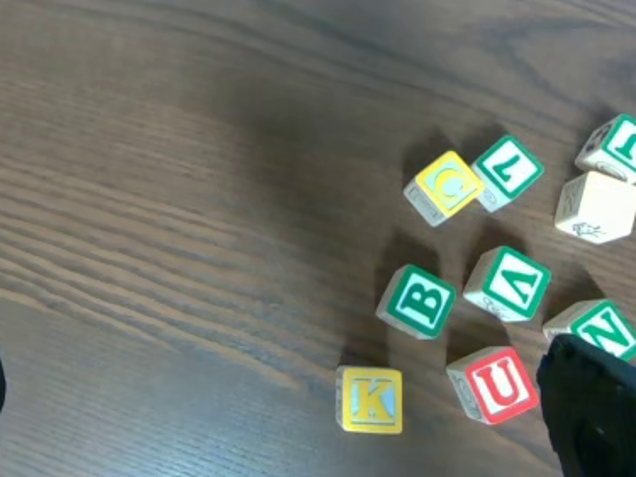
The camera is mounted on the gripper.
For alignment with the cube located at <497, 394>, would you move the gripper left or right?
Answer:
right
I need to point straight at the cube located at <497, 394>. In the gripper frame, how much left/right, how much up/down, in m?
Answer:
right by 0.117m, then down by 0.151m
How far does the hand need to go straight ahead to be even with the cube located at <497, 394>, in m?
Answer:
0.130m
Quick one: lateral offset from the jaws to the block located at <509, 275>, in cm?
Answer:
right by 13.0cm
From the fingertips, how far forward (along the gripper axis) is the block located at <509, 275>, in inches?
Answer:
6.7in
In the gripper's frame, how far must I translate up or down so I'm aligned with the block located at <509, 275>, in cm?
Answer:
down by 10.7cm
